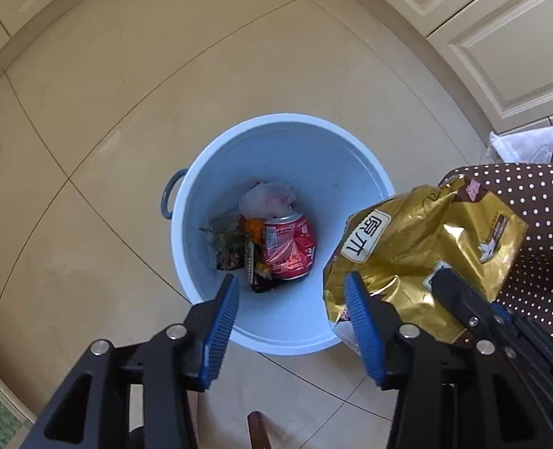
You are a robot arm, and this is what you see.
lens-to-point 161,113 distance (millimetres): 460
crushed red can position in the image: 290,245
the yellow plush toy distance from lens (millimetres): Not in the image
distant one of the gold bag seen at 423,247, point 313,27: point 313,27
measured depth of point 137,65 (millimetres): 446
